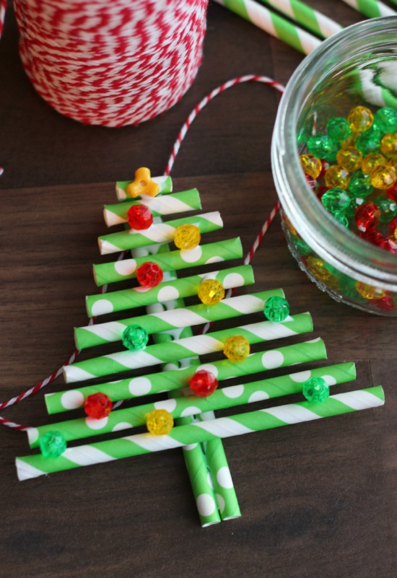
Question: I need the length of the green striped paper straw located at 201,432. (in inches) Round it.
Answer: 4 inches.

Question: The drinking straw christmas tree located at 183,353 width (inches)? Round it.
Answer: 4 inches.

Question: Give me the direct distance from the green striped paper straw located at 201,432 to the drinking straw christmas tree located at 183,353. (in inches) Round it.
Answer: 1 inch.

